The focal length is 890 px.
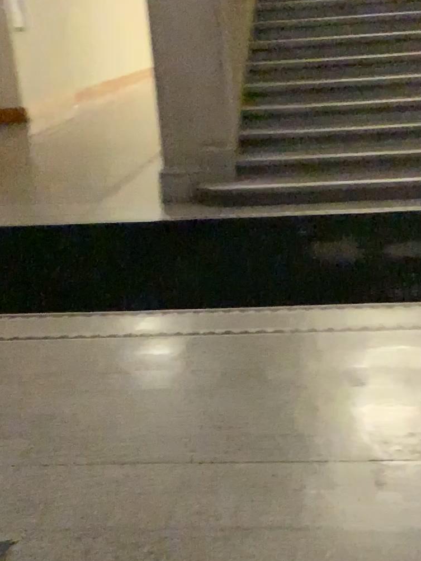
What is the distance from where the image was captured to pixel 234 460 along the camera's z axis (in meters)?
2.96

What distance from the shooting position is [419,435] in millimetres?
2999

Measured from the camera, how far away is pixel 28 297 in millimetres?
4852

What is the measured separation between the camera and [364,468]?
111 inches

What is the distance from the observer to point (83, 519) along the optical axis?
2.68m

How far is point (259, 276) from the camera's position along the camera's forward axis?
4.89 m

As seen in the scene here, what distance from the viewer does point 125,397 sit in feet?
11.6

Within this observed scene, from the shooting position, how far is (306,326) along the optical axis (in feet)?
13.6
